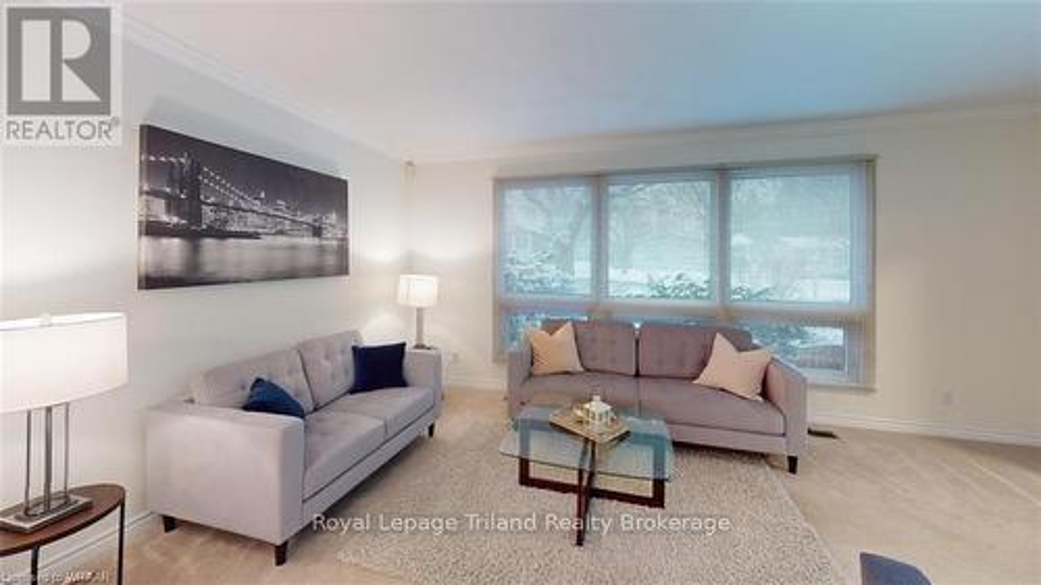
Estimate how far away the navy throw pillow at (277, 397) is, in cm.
230.5
